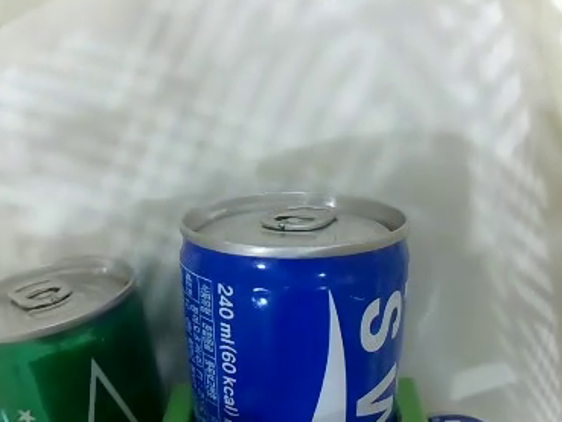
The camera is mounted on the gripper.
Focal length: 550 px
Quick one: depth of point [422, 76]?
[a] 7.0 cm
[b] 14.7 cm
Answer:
[b] 14.7 cm
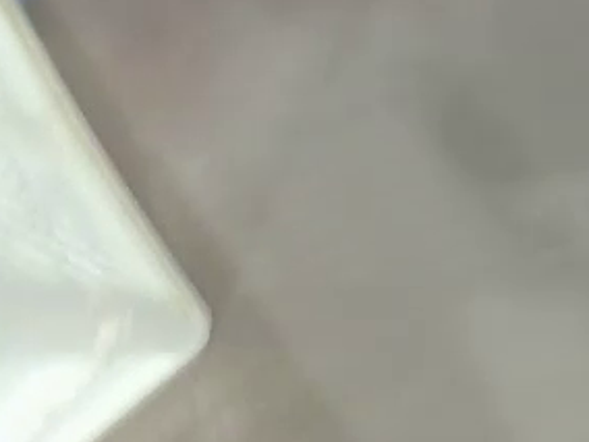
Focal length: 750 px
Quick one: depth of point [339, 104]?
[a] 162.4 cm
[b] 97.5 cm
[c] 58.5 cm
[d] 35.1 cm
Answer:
[d] 35.1 cm
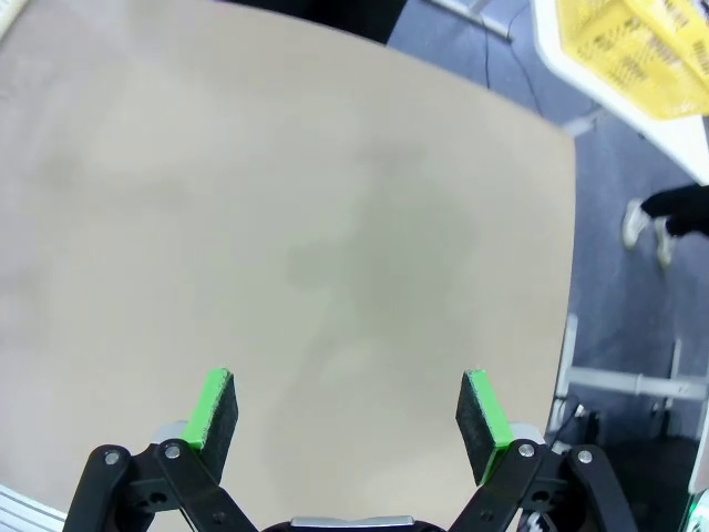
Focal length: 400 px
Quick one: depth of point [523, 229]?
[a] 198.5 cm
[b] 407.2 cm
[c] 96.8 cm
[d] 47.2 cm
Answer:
[d] 47.2 cm
